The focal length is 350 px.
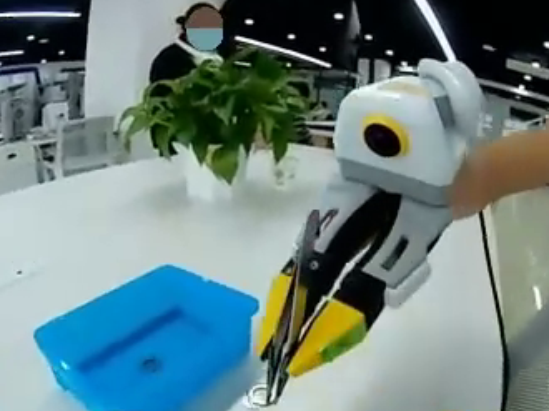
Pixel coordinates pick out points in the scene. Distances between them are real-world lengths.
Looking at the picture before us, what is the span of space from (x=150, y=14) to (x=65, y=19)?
249.3cm

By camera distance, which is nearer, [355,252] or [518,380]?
[355,252]

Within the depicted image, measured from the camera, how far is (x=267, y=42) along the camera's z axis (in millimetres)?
5295

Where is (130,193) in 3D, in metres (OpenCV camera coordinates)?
(-0.353, -0.038, 0.817)

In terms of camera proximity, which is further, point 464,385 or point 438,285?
point 438,285

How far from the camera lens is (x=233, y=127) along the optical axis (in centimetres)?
67.9

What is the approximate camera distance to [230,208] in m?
0.733

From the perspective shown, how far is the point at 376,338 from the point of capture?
0.335 metres

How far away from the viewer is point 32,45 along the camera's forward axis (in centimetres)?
433.4

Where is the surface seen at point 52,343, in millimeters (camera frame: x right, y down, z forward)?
(-188, 106, 235)

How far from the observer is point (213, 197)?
2.550 feet

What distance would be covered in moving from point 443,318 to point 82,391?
38.9cm

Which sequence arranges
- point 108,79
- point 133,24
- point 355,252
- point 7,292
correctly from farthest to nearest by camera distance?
point 108,79 > point 133,24 > point 7,292 > point 355,252

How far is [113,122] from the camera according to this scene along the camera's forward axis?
2.640 metres

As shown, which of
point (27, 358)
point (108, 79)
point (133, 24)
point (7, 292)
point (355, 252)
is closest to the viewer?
point (355, 252)

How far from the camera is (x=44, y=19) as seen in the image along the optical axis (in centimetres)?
389.0

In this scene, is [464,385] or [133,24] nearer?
[464,385]

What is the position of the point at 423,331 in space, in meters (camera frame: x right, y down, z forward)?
(0.168, 0.137, 0.350)

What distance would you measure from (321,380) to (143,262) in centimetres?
31.1

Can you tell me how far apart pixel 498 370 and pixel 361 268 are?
0.243 m

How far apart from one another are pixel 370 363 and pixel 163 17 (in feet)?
11.940

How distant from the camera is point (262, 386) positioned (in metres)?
0.262
